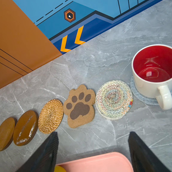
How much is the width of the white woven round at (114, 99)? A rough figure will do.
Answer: Somewhere near 11 centimetres.
